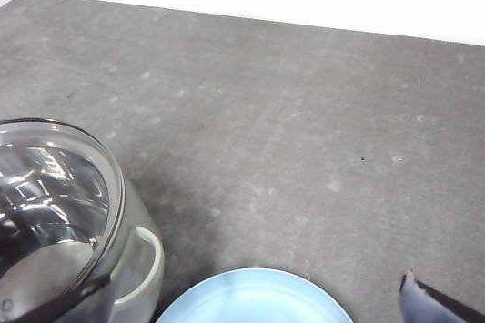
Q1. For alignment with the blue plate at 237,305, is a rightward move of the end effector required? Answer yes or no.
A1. No.

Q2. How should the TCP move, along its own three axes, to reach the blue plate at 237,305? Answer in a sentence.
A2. The TCP reaches the blue plate at 237,305 after a tool-frame translation of 0.8in left, 6.4in down and 8.8in forward.

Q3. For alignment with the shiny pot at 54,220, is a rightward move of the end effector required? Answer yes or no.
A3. No.

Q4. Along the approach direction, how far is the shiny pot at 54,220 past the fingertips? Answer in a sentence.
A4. The shiny pot at 54,220 lies ahead of the gripper tips, along the gripper axis, by 11.0in.

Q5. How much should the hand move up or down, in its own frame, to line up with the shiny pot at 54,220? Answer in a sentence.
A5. The up/down move of the end effector in its own frame that lines it up with the shiny pot at 54,220 is 3.8in down.

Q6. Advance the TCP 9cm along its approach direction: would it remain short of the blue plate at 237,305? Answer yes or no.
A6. Yes.

